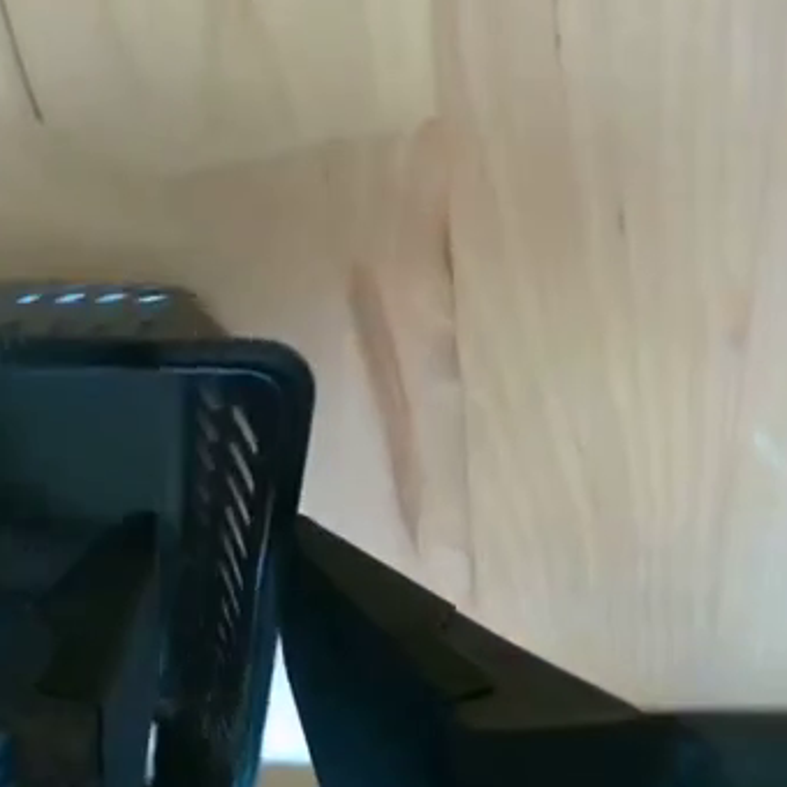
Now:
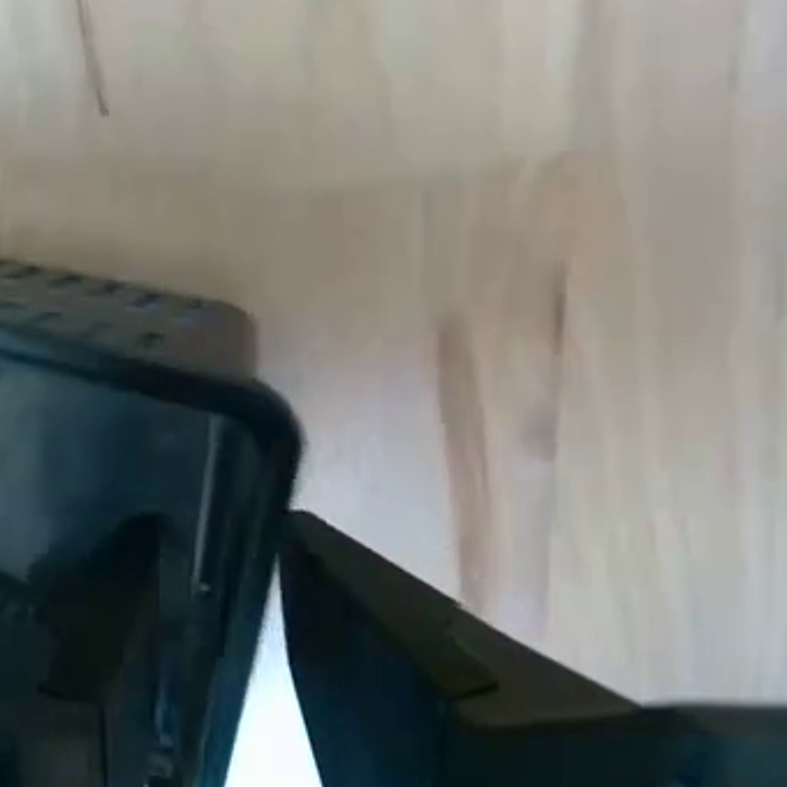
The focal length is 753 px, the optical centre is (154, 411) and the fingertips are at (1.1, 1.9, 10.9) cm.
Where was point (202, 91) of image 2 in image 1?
[122, 89]
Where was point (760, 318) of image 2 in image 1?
[610, 240]
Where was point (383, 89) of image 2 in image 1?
[277, 74]
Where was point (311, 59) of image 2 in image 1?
[215, 50]
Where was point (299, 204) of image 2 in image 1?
[218, 182]
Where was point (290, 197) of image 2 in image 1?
[209, 177]
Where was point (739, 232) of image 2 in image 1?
[583, 172]
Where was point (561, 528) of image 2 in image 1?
[474, 437]
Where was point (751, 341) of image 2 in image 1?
[607, 260]
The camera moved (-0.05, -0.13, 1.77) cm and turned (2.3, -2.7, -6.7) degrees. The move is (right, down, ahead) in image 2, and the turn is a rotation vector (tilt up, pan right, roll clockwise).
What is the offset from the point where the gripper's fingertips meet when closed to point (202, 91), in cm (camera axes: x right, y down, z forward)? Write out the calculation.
In image 1: (122, 89)
Lens distortion: small
Without the rotation = (122, 89) rotated by (-2.3, 2.7, 6.7) degrees = (193, 125)
Shift in y = 125 − 91 = 34 px
Pixels from centre = 125 − 411 = -286 px
Depth = (focal length × move down − pixels from centre × move ahead) ÷ shift = (753 × (-0.13) − (-286) × 1.77) ÷ 34 = (-97.89 − (-506.22)) ÷ 34 = 408.33 ÷ 34 = 12.0 cm
Right of the camera = (x − centre x) × depth ÷ focal length = (202 − 154) × 12.0 ÷ 753 = 0.8 cm
Down from the camera = (y − centre y) × depth ÷ focal length = (91 − 411) × 12.0 ÷ 753 = -5.1 cm
Offset = (right, down, depth) − fingertips = (0.8, -5.1, 12.0) − (1.1, 1.9, 10.9) = (-0.3, -7.0, 1.1) cm
Between the fingers? no
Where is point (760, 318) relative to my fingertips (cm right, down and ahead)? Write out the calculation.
In image 1: (610, 240)
Lens distortion: small
Without the rotation = (610, 240) rotated by (-2.3, 2.7, 6.7) degrees = (672, 324)
Shift in x = 672 − 760 = -88 px
Pixels from centre = 672 − 154 = 518 px
Depth = (focal length × move right − pixels from centre × move ahead) ÷ shift = (753 × (-0.05) − 518 × 1.77) ÷ (-88) = (-37.65 − 916.86) ÷ (-88) = -954.51 ÷ (-88) = 10.8 cm
Right of the camera = (x − centre x) × depth ÷ focal length = (760 − 154) × 10.8 ÷ 753 = 8.7 cm
Down from the camera = (y − centre y) × depth ÷ focal length = (318 − 411) × 10.8 ÷ 753 = -1.3 cm
Offset = (right, down, depth) − fingertips = (8.7, -1.3, 10.8) − (1.1, 1.9, 10.9) = (7.6, -3.2, -0.1) cm
Between the fingers? no
